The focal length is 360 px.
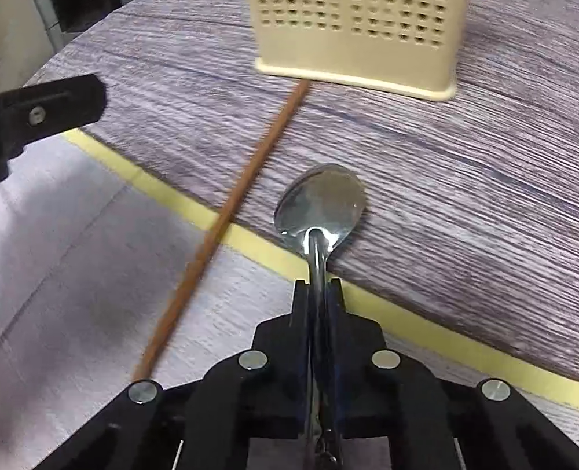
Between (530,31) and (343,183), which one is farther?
(530,31)

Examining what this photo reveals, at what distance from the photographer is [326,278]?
135 millimetres

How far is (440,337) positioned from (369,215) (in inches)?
2.36

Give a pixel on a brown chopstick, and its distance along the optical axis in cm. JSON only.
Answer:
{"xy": [224, 219], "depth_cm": 15.5}

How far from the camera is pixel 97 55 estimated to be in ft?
0.934

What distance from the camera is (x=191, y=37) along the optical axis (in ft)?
0.883

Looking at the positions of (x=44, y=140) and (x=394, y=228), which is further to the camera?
(x=44, y=140)

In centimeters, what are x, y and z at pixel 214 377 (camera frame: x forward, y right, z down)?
(7.6, -1.7, 3.2)

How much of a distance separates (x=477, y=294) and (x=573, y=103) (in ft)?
0.575

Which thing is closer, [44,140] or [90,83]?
[90,83]

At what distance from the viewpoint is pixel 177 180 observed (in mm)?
174

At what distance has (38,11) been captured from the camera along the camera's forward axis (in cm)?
70.9

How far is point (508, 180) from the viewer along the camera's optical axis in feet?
0.490

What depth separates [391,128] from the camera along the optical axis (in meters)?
0.176

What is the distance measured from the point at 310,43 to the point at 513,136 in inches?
5.15

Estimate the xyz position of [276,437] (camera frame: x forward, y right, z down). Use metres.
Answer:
(0.070, -0.004, 0.045)

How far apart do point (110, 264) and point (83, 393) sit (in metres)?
0.061

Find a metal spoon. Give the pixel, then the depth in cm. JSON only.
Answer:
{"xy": [321, 209], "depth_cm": 14.6}

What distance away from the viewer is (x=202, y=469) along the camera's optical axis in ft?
0.168
